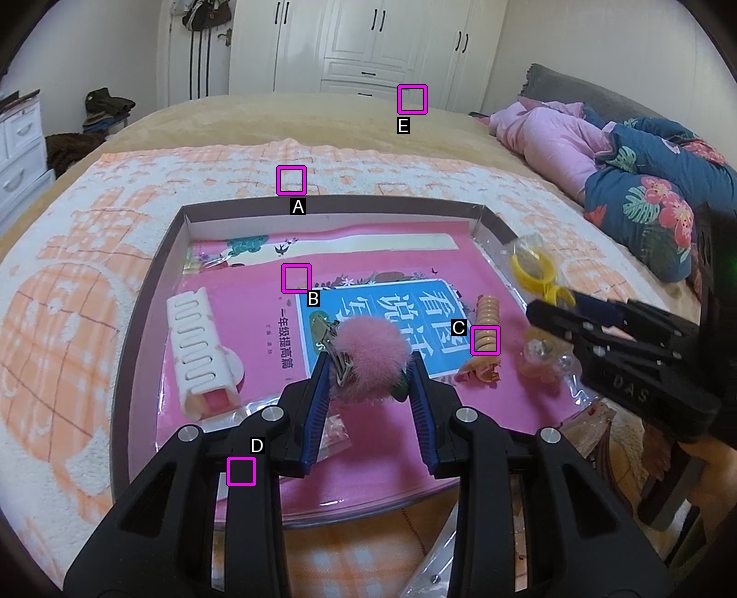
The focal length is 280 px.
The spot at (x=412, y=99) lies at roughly 83.6 inches from the camera.
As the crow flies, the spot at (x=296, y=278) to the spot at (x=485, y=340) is 5.5 inches.
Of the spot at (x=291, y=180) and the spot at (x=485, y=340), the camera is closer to the spot at (x=485, y=340).
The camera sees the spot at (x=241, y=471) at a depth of 2.0 inches.
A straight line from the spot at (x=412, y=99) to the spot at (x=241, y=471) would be 109.3 inches long.
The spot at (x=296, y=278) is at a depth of 8.2 inches.
